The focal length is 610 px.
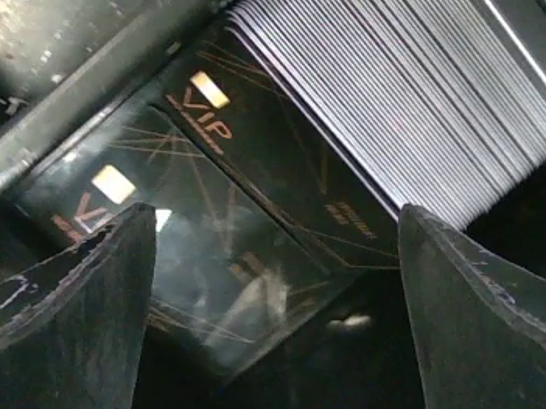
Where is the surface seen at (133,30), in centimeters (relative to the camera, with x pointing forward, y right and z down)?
(11.5, -2.7, -3.4)

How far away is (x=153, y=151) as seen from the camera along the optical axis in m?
0.200

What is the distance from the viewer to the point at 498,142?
15.7 cm

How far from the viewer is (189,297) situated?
218 millimetres

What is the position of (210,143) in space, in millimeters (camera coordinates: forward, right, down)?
(197, -20, -20)

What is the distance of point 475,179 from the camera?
160 millimetres

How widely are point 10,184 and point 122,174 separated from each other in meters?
0.078

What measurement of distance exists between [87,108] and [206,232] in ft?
0.310

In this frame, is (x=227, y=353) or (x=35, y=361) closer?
(x=35, y=361)

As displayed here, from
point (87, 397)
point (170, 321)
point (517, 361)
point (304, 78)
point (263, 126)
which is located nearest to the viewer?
point (517, 361)

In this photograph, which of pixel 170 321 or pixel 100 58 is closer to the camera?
pixel 100 58

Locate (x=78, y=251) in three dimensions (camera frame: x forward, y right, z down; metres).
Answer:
(0.115, -0.036, 0.008)

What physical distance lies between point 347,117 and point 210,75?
5.1cm

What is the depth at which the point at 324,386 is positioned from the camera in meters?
0.197

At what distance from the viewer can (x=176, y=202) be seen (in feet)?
0.676

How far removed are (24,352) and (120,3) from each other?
13.7 centimetres

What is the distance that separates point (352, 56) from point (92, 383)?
0.093 m

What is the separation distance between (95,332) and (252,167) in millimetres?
102

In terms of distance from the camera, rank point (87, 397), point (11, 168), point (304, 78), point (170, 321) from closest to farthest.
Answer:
point (87, 397) < point (11, 168) < point (304, 78) < point (170, 321)

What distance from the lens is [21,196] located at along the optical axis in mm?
200

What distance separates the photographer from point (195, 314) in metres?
0.220

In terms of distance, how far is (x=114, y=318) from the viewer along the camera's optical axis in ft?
0.379

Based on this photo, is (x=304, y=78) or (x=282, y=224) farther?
(x=282, y=224)
